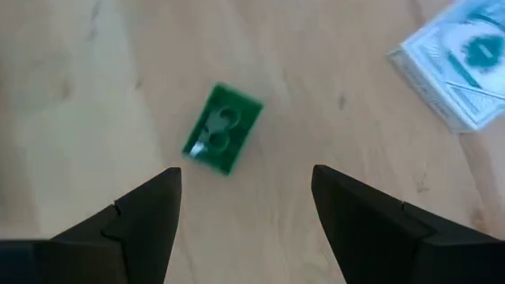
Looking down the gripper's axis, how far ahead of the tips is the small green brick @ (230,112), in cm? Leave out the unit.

6.8

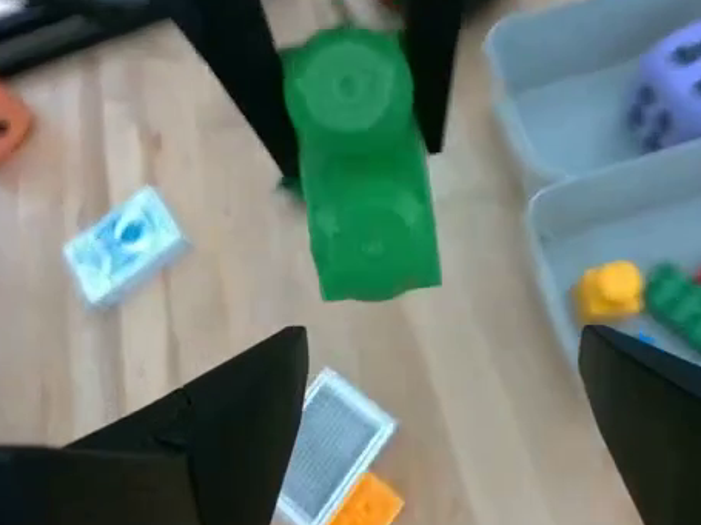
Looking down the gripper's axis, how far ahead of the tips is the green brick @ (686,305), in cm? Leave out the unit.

19.8

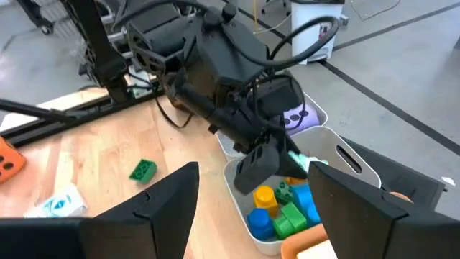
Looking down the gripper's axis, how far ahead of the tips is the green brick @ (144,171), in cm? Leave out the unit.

30.3

